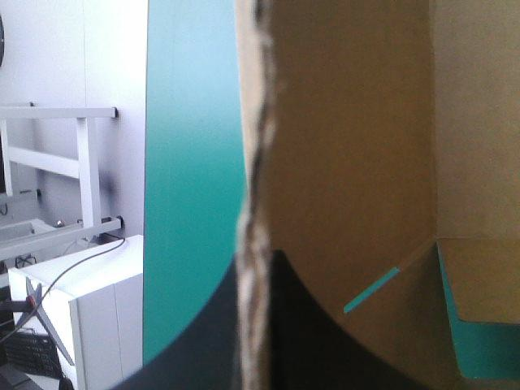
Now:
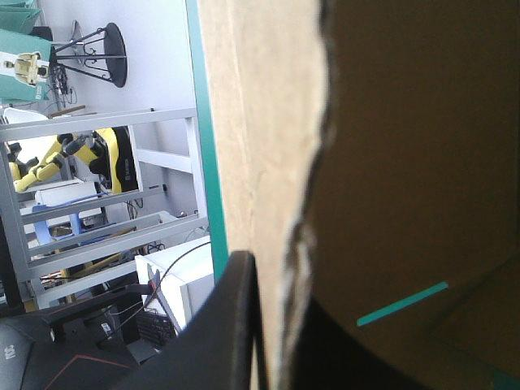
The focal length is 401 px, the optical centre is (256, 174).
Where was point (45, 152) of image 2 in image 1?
out of view
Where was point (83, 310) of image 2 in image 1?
out of view
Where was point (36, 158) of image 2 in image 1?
out of view
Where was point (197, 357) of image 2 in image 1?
on the gripper
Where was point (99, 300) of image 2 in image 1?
out of view
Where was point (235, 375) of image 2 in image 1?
on the gripper
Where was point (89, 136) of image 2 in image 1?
out of view
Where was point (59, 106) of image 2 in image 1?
out of view
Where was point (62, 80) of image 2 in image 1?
out of view
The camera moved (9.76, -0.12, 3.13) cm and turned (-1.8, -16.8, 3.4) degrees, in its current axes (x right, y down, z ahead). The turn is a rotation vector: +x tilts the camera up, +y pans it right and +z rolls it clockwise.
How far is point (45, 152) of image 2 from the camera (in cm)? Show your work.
In image 1: out of view, so can't triangulate
Estimated depth: about 409.4 cm
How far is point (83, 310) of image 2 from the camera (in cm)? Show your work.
In image 1: out of view, so can't triangulate
Estimated depth: about 163.2 cm
